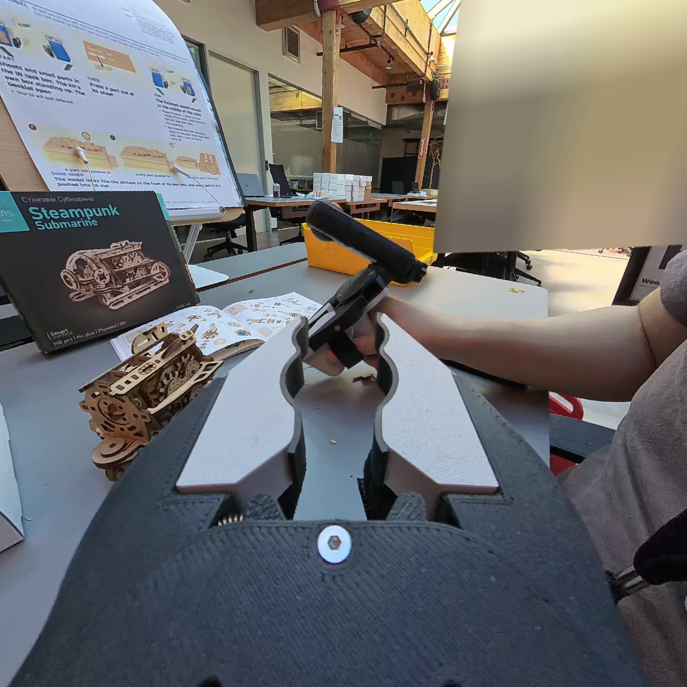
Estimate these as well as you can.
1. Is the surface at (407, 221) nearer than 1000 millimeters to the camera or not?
no
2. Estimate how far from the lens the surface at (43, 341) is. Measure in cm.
33.3 centimeters
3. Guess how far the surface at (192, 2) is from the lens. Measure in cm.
350.5 centimeters
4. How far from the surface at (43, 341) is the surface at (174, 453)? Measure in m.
0.403 meters
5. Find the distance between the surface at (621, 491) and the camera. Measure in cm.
21.1 centimeters
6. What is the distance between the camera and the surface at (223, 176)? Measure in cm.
56.0 centimeters
